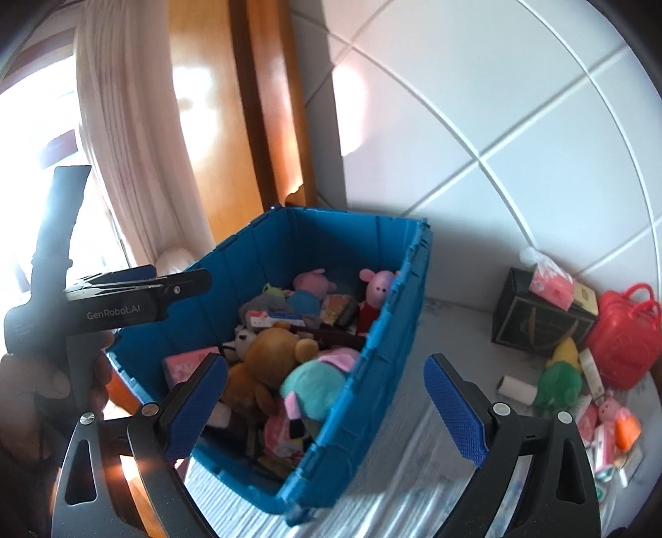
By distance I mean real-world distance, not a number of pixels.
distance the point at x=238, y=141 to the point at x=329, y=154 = 10.1 inches
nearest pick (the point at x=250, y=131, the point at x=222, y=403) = the point at x=222, y=403
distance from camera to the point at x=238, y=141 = 22.9 inches
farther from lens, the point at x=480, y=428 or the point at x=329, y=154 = the point at x=329, y=154
